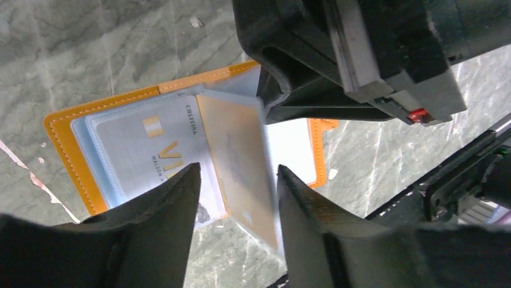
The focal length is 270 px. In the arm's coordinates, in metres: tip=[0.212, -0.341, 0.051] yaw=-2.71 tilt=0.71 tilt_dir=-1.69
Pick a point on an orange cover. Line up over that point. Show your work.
Orange cover: pixel (57, 122)
Where the gripper would land: (238, 169)
Offset right in the picture ≈ -0.085 m
Offset up in the picture ≈ 0.027 m
Picture right, in the arm's axes = (cos(yaw), sin(yaw)) = (cos(-2.71), sin(-2.71)) = (-0.908, -0.418)
Picture up, in the arm's axes = (-sin(yaw), cos(yaw)) = (0.418, -0.908)
Move = offset right * picture right + offset up * picture up = -0.085 * (-0.908, -0.418) + 0.027 * (0.418, -0.908) = (0.088, 0.011) m
Target = tip + move = (0.212, -0.341) + (0.088, 0.011) = (0.300, -0.330) m
Distance to move = sqrt(0.088^2 + 0.011^2) = 0.089 m
Lined up before the move (within 0.02 m)? 0.089 >= 0.02, so no
